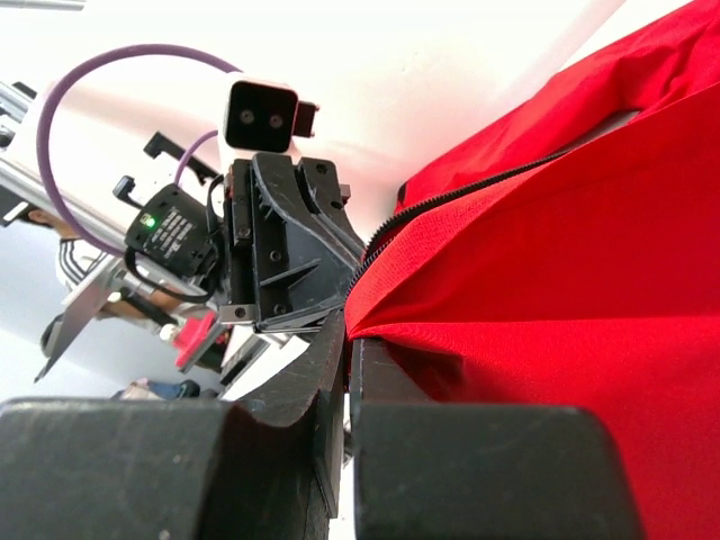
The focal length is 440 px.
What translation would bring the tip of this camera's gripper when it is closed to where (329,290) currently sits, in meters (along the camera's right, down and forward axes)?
(-0.012, -0.008, 0.045)

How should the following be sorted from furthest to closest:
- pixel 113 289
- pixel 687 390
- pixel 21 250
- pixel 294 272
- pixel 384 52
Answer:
1. pixel 21 250
2. pixel 113 289
3. pixel 384 52
4. pixel 294 272
5. pixel 687 390

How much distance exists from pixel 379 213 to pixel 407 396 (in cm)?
69.2

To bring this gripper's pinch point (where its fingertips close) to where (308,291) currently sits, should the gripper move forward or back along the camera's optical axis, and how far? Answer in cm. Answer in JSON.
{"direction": "forward", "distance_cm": 6.3}

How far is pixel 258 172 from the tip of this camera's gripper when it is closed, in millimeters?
130

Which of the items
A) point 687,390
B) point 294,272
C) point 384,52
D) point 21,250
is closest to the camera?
point 687,390

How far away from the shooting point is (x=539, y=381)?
116 millimetres

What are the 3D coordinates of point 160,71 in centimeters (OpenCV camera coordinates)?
(-29.2, -27.2, 61.0)

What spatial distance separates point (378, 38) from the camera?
0.627 meters

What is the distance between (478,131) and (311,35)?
0.291 meters

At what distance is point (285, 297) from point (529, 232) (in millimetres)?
137

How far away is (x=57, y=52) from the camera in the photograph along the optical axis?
0.597m

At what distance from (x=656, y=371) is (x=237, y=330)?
1.111m

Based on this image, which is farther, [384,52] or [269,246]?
[384,52]

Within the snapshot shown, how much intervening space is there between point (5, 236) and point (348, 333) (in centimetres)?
201.1

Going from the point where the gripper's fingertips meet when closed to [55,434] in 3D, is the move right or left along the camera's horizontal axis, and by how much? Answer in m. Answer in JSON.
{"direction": "left", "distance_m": 0.017}

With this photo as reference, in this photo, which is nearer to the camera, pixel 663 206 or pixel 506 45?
pixel 663 206

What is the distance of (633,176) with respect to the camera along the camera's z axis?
0.464ft

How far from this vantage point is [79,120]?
0.633 meters

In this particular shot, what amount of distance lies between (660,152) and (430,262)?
8.6cm

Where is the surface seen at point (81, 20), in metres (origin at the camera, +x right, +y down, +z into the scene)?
(-0.384, -0.327, 0.582)

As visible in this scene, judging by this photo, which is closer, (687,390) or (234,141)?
(687,390)

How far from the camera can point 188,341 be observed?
1313mm

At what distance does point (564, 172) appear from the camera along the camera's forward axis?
0.453ft

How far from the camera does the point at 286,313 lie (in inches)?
8.88

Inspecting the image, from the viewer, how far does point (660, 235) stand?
14.1 centimetres

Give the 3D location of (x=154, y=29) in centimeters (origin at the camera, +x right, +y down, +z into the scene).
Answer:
(-29.3, -32.2, 59.4)
